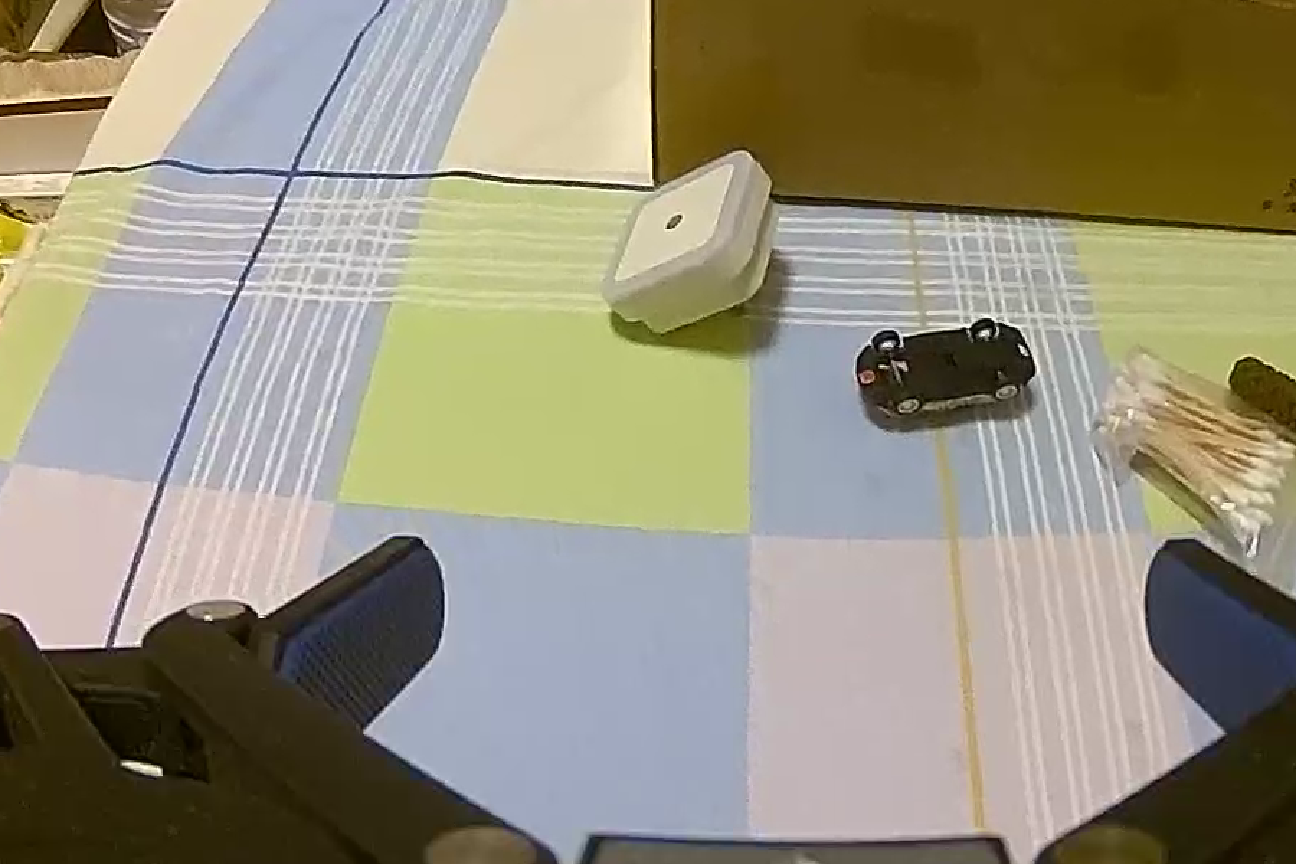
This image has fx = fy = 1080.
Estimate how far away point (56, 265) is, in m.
0.403
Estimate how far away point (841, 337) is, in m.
0.424
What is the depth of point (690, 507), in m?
0.364
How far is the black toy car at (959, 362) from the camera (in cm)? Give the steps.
Actual span: about 6.7 cm
Edges: (857, 382), (1028, 350)
Apparent span = sqrt((1028 - 857)^2 + (382 - 350)^2) = 174 px
Distance from the camera = focal length * actual span / apparent span = 1080 * 6.7 / 174 = 41.6 cm
